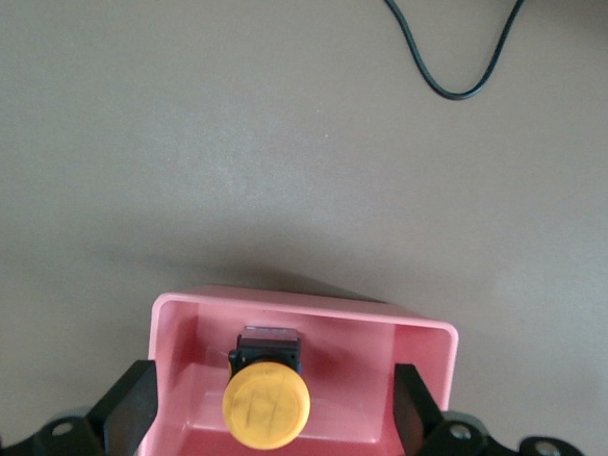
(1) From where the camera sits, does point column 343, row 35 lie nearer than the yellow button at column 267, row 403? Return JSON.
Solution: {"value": false}
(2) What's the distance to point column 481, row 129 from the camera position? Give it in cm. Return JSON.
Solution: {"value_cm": 26.2}
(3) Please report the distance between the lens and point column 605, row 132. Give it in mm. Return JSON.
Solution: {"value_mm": 268}
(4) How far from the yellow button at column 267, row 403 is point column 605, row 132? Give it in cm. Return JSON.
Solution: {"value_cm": 27.6}
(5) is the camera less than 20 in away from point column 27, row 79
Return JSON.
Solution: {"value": true}
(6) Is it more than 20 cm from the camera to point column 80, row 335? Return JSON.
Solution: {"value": true}
